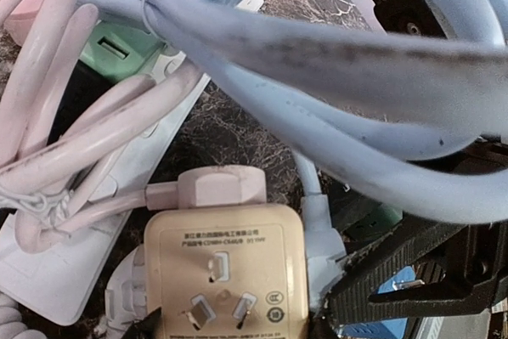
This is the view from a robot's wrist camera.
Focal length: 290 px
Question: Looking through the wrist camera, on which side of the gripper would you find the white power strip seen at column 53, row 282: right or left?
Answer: Left

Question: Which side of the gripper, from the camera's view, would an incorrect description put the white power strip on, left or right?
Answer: Right

